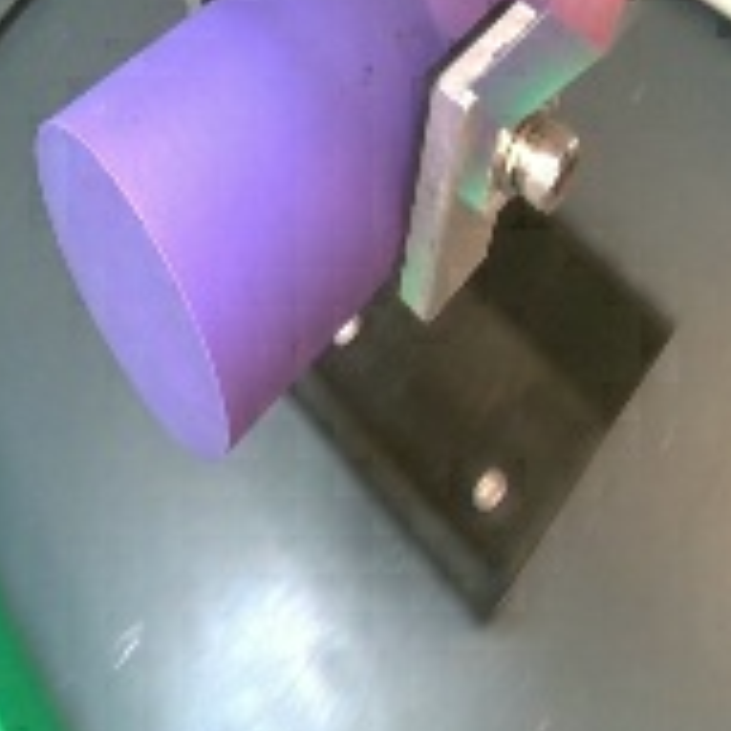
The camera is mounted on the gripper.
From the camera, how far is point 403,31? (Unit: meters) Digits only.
0.135
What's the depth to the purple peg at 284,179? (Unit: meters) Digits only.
0.120
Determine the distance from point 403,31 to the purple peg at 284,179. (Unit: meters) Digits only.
0.034
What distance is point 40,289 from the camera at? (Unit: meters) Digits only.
0.341
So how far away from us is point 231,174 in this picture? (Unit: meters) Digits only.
0.115
